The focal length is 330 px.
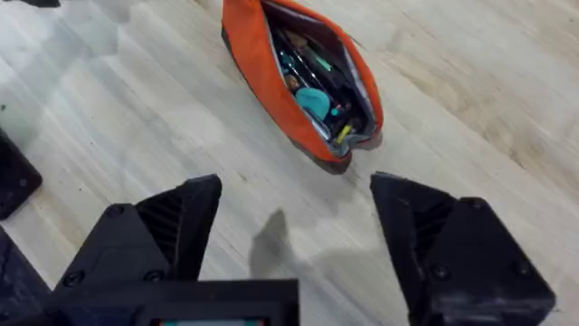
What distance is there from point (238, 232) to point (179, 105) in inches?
6.67

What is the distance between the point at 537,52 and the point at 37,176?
0.60 m

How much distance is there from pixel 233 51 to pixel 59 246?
30.1 cm

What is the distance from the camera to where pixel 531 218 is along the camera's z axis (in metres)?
0.34

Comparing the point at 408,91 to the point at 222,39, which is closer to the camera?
the point at 408,91

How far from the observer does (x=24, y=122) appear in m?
0.42

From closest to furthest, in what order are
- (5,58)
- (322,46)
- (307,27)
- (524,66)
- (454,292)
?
(454,292) → (307,27) → (322,46) → (524,66) → (5,58)

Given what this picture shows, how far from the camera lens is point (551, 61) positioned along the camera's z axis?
371 mm

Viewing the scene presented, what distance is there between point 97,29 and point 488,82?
49.1cm

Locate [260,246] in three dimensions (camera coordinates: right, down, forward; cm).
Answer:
(-3.6, 9.6, 36.0)

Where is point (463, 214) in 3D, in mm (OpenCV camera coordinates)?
(65, 21, 125)

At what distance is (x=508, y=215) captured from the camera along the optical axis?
0.34 metres

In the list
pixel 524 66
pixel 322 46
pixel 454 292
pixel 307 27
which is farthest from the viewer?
pixel 524 66

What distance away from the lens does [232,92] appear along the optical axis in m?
0.40

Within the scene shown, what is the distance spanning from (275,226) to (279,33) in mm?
211

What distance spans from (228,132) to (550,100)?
1.184 feet

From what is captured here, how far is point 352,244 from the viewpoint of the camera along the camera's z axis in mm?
351

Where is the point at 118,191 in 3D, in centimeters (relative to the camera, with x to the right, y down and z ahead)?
(-20.6, 3.9, 38.8)

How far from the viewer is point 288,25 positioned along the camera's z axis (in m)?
0.34

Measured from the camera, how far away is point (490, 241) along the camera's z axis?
0.368ft

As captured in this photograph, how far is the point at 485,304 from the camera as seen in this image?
0.09 m

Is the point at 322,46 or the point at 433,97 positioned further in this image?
the point at 433,97

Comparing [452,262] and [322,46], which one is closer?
[452,262]
